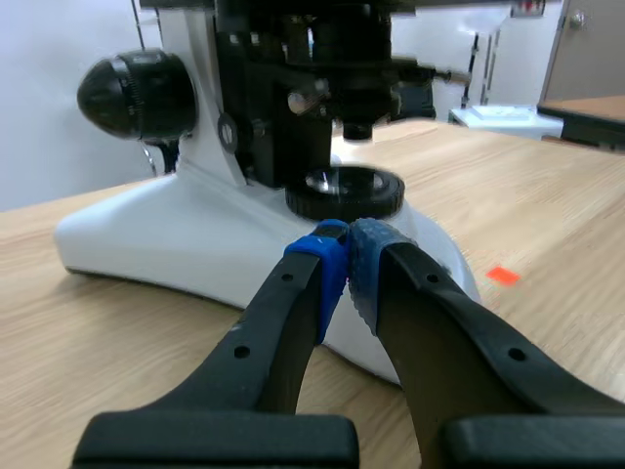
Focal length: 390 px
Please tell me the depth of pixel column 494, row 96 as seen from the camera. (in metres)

About 2.55 m

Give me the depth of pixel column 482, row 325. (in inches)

About 3 in

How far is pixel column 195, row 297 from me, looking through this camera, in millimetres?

About 259 mm

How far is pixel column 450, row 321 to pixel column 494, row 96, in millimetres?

About 2910 mm

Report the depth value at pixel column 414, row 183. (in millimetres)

About 449 mm

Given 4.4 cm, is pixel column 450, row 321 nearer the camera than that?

No

